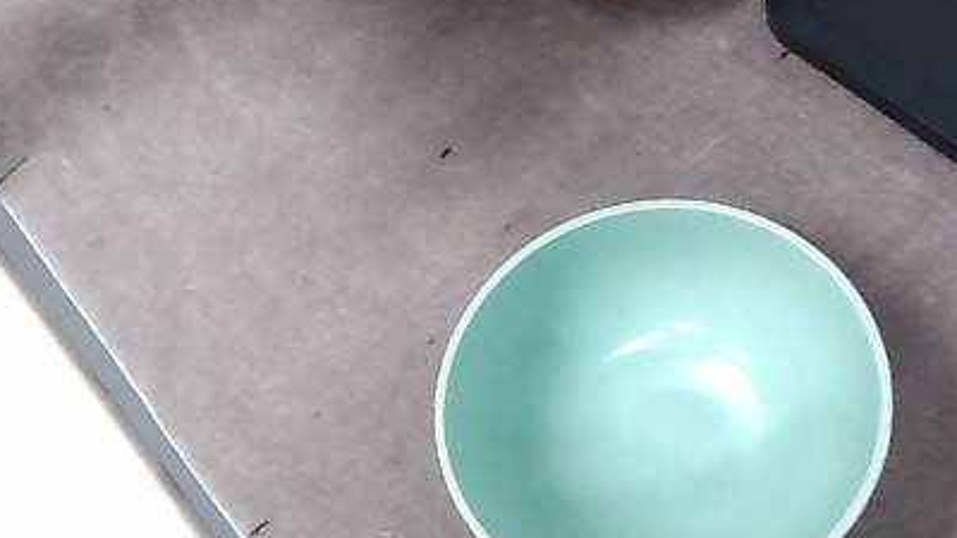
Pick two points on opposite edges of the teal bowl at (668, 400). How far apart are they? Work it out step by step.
Actual size ~ 11.7 cm
Edges: (436, 410), (891, 410)
Apparent size = 891 - 436 = 455 px
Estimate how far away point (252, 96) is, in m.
0.46
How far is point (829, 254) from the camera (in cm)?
34.5
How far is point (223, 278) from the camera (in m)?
0.43
